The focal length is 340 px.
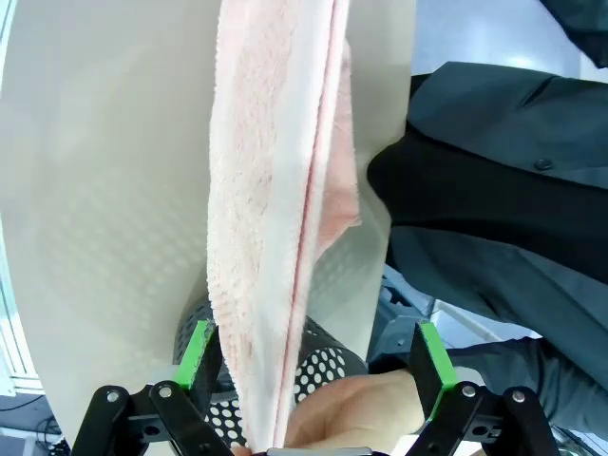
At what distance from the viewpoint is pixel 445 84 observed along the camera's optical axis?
0.456 m

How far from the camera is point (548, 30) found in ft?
5.926

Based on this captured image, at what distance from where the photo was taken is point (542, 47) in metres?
1.816

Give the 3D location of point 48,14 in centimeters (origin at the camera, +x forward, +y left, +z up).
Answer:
(28.1, 32.4, 27.8)

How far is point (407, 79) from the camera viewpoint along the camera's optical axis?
502mm

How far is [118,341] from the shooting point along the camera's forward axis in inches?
17.46

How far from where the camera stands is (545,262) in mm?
317

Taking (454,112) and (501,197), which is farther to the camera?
(454,112)

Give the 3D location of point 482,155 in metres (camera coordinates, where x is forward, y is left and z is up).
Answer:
(0.387, -0.223, 0.099)

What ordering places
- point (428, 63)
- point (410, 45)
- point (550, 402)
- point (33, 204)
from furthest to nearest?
1. point (428, 63)
2. point (410, 45)
3. point (33, 204)
4. point (550, 402)

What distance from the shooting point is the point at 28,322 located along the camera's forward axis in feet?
1.239

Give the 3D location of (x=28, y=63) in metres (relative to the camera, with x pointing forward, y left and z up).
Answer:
(0.292, 0.347, 0.215)

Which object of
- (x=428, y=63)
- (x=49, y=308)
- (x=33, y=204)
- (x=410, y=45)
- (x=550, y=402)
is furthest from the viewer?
(x=428, y=63)

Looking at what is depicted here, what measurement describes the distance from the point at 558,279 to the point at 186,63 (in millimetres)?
506

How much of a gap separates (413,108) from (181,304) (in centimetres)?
46.2

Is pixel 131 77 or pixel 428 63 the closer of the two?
pixel 131 77

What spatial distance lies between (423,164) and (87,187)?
456 mm

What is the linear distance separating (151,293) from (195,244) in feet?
0.311

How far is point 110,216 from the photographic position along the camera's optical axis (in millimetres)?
396

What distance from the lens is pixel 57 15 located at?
0.287m

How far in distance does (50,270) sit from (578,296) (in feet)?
2.118

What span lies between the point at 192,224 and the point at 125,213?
0.299ft

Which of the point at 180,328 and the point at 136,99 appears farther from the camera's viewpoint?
the point at 180,328
